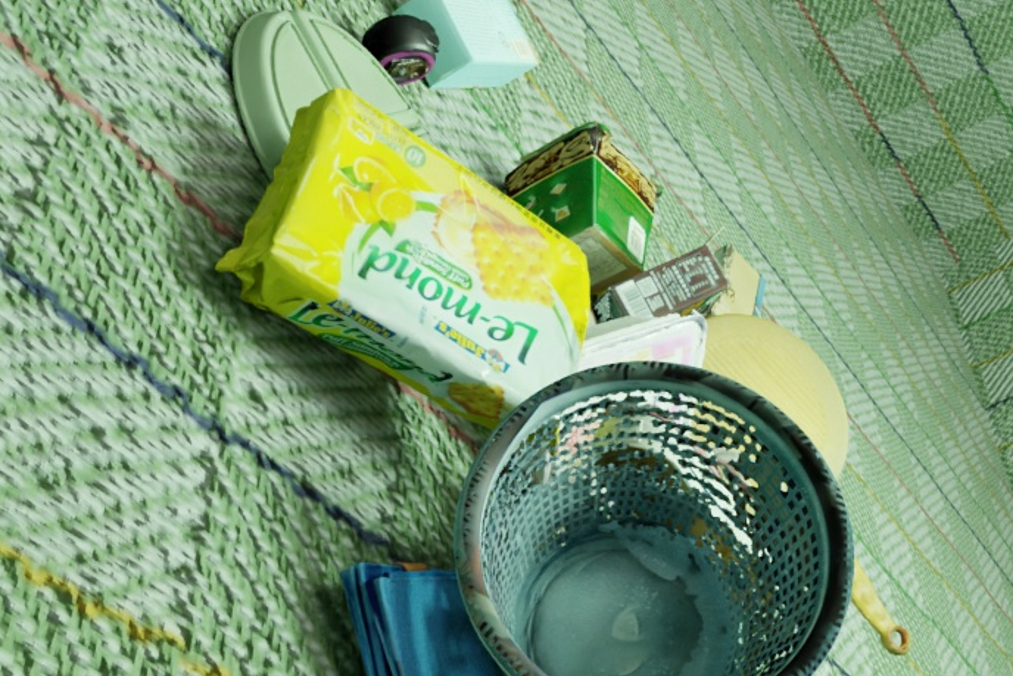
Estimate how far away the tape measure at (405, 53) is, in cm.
108.0
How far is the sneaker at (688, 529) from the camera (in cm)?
98.7
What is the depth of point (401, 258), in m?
0.835
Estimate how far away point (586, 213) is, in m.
1.157
